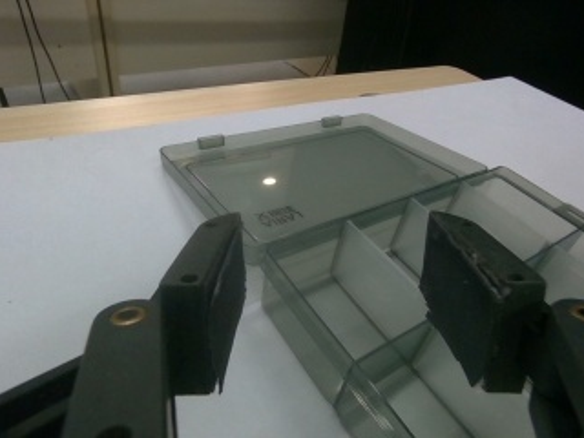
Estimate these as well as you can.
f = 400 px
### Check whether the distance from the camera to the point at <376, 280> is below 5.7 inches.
nope

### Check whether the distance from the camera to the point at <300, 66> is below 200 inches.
yep

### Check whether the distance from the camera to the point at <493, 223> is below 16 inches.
yep

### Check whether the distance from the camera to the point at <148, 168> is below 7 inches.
nope

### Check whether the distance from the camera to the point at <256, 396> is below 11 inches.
yep

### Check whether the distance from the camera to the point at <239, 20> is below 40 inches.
nope

